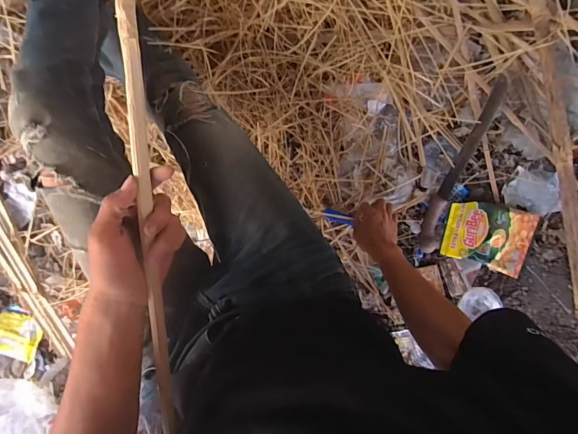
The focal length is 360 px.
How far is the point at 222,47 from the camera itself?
0.846 metres

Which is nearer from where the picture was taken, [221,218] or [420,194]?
[221,218]

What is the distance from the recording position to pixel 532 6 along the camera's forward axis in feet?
2.366

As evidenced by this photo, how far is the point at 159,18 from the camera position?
833 mm

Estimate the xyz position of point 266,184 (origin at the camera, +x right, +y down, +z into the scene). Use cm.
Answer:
(-3.4, -5.1, 56.1)

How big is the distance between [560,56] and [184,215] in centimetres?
91.1

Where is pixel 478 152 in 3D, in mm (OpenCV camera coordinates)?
(428, -145, 783)

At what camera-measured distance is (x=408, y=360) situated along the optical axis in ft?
2.573

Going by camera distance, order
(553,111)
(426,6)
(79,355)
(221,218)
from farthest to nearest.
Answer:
(426,6)
(553,111)
(221,218)
(79,355)

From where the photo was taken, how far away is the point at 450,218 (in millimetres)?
791

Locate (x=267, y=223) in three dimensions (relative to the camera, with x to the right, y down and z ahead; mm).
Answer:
(-32, 10, 544)

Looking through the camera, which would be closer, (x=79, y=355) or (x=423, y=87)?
(x=79, y=355)

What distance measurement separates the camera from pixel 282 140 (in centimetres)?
84.1

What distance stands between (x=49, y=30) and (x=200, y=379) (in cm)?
54.8

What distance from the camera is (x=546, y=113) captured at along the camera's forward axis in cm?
73.4

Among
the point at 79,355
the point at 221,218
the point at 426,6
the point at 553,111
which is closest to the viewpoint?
the point at 79,355

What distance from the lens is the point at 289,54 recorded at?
0.813 metres

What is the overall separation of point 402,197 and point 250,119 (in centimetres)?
40.3

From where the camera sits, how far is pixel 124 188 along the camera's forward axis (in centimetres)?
34.5

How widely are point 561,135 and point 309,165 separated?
1.724ft

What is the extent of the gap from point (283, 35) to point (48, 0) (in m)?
0.440

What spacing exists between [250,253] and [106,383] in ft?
0.797
